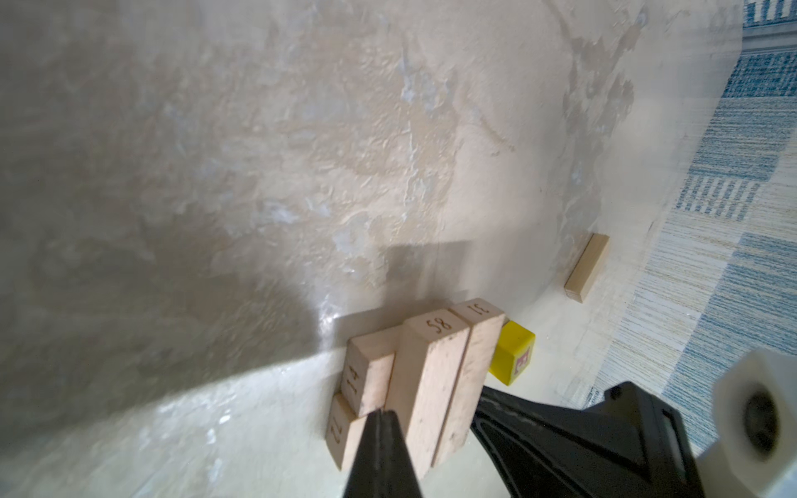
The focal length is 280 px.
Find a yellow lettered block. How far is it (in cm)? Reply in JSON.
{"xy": [516, 341], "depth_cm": 19.3}
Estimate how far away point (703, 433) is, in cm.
56.6
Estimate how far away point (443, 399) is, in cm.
11.5
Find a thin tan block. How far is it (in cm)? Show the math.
Position in the image: (587, 267)
Endpoints: (571, 298), (605, 235)
Size in the image = √((605 - 571)² + (298 - 235)²) = 72 px
Real size ≈ 6.5 cm
Depth = focal length × real size / size in the image = 280 × 6.5 / 72 = 25.3 cm
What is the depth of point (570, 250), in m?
0.248
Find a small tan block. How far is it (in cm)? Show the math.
Position in the image: (372, 348)
Endpoints: (344, 363), (391, 373)
Size in the image = √((391 - 344)² + (373 - 363)²) = 48 px
Real size ≈ 1.9 cm
Depth = focal length × real size / size in the image = 280 × 1.9 / 48 = 11.1 cm
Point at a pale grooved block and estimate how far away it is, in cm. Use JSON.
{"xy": [477, 312], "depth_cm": 12.3}
